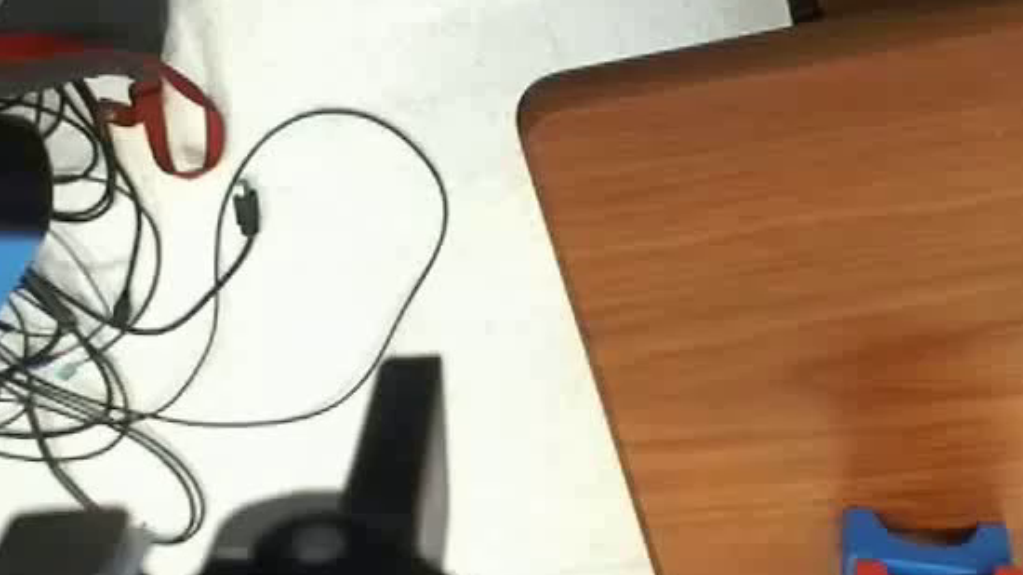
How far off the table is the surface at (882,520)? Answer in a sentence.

Its height is 0 mm.

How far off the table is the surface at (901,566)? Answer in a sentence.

Its height is 30 mm.

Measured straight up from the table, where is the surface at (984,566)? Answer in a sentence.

Its height is 25 mm.

